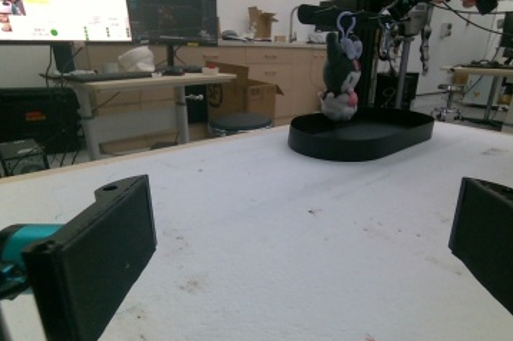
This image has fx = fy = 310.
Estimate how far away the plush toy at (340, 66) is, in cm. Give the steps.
True size ≈ 14.4 cm
Endpoints: (335, 121), (344, 34)
Size in pixels = √((344 − 335)² + (121 − 34)²) = 87 px
Depth = focal length × true size / size in pixels = 310 × 14.4 / 87 = 51.3 cm
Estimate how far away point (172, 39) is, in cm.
181.6
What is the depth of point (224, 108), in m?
2.501
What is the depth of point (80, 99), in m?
1.570
